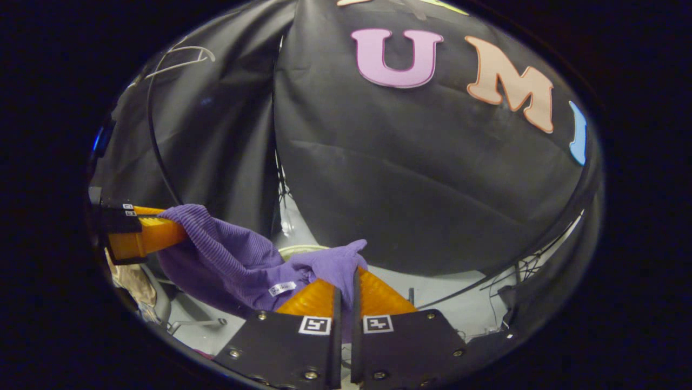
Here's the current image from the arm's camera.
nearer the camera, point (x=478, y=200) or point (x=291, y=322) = point (x=291, y=322)
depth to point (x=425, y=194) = 49.9 cm
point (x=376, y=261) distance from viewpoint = 73.6 cm
